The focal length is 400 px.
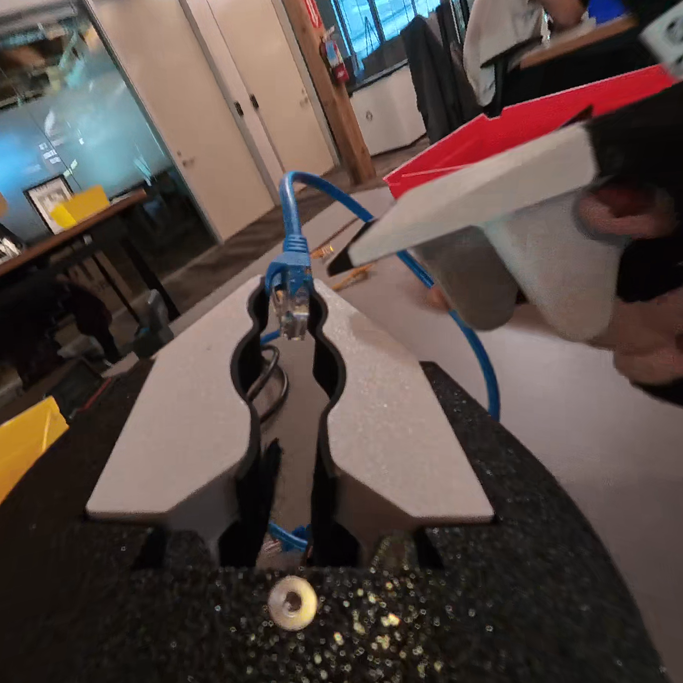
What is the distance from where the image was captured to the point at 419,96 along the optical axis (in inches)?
81.58

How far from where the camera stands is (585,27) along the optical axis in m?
1.536

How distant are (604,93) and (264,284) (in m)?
0.539

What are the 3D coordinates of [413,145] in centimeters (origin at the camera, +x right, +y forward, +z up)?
(72.1, 441.6, 212.5)

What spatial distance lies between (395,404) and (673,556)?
0.625 ft

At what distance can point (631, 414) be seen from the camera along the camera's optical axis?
0.264m

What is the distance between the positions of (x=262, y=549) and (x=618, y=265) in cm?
25.1

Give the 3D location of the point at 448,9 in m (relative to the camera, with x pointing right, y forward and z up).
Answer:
(0.411, 1.641, 1.341)

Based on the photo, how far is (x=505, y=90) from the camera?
1.918m

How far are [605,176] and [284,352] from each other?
0.390m

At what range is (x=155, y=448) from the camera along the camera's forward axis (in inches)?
2.77

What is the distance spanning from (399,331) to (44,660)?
0.391m

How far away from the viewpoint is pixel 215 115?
4084mm

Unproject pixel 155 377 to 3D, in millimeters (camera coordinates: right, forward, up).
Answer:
(-42, 85, -8)

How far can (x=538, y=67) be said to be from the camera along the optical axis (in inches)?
69.41

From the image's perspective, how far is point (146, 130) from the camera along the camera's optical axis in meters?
3.621

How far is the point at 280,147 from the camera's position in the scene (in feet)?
15.396
